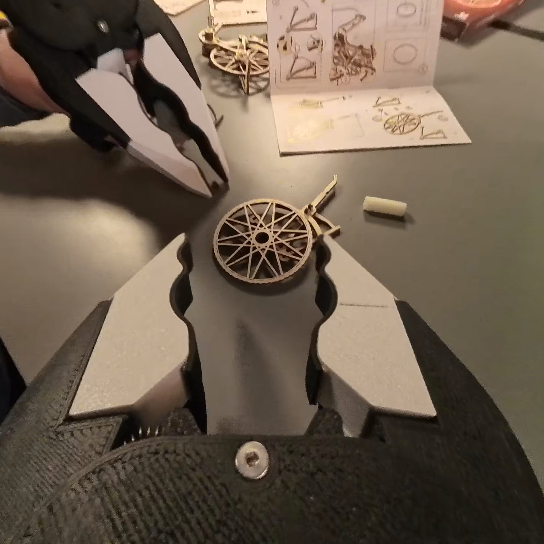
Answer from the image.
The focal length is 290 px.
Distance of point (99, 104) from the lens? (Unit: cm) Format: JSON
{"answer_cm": 15.9}
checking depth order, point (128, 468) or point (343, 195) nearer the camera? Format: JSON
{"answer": "point (128, 468)"}
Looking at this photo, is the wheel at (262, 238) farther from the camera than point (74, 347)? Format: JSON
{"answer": true}
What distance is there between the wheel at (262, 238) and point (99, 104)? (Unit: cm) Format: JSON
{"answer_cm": 12.8}
